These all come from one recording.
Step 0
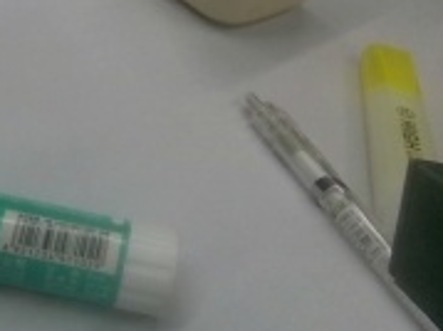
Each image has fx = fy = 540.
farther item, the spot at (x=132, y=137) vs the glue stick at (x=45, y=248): the spot at (x=132, y=137)
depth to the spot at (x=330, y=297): 18.7 cm
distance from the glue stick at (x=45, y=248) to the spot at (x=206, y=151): 9.5 cm
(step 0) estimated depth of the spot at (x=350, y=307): 18.7 cm
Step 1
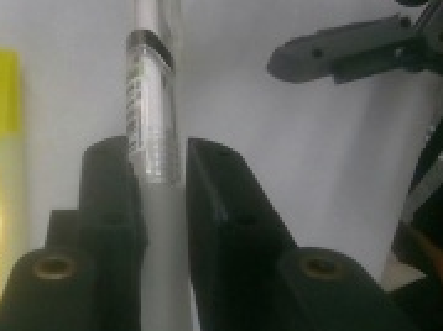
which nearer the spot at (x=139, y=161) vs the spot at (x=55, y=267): the spot at (x=55, y=267)
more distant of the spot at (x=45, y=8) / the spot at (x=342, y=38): the spot at (x=45, y=8)
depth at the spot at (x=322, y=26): 30.3 cm
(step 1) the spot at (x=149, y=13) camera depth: 11.6 cm
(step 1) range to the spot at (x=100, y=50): 22.9 cm
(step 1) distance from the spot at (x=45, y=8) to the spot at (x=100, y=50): 3.2 cm
